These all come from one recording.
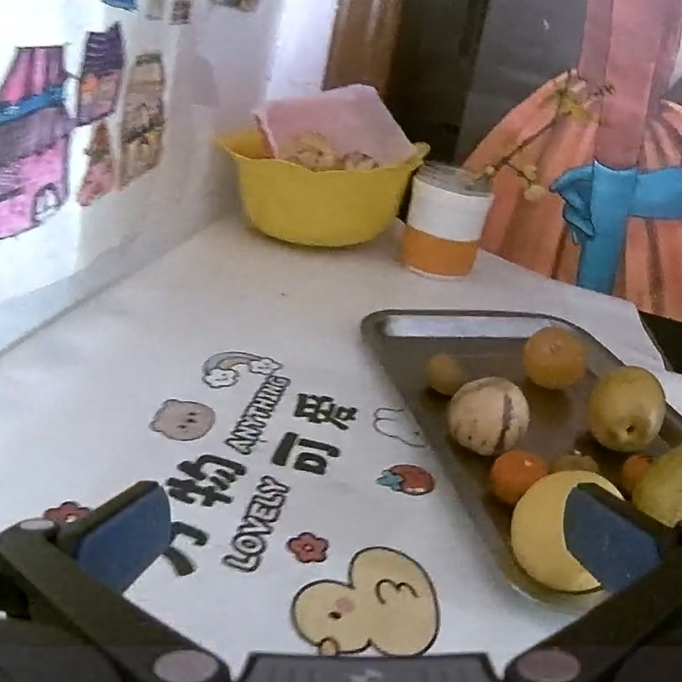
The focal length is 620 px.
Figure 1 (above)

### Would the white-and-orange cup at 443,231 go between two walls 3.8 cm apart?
No

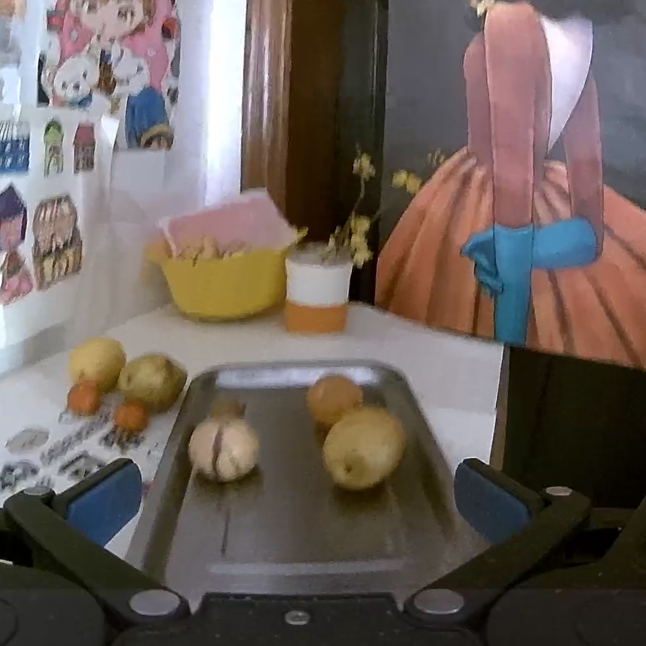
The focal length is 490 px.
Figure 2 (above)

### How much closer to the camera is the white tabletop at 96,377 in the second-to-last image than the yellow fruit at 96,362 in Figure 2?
7.9 cm

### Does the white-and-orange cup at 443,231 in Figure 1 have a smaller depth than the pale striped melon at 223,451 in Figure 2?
No

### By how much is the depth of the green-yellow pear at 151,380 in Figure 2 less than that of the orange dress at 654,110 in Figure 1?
43.1 cm

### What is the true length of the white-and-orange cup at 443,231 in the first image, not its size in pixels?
11.2 cm

